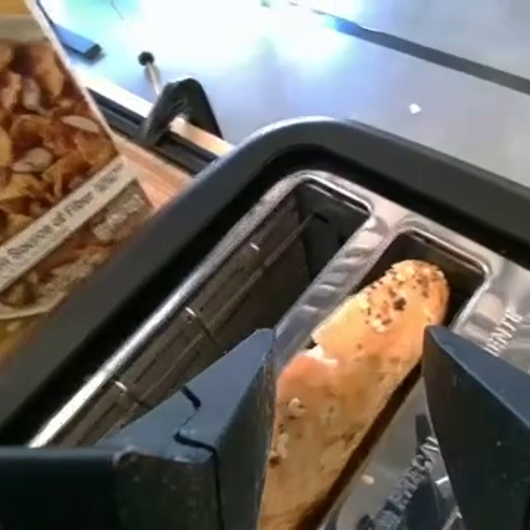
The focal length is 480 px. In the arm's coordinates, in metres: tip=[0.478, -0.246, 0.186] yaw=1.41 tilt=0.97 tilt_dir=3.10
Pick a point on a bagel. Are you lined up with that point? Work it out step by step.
Bagel: pixel (349, 367)
Going straight down, the gripper lands at: (356, 365)
Offset right in the image ≈ -0.002 m
Offset up in the image ≈ 0.000 m
Image right, in the arm's axes = (cos(yaw), sin(yaw)) = (cos(1.41), sin(1.41)) = (0.160, 0.987)
Image up, in the arm's axes = (-sin(yaw), cos(yaw)) = (-0.987, 0.160)
Move = offset right × image right + offset up × image up = -0.002 × (0.160, 0.987) + 0.000 × (-0.987, 0.160) = (0.000, -0.002) m
Goal = tip + move = (0.478, -0.246) + (0.000, -0.002) = (0.478, -0.248) m
Distance to move = √(0.000² + (-0.002)²) = 0.002 m
Lined up (within 0.02 m)? 0.002 < 0.02, so yes
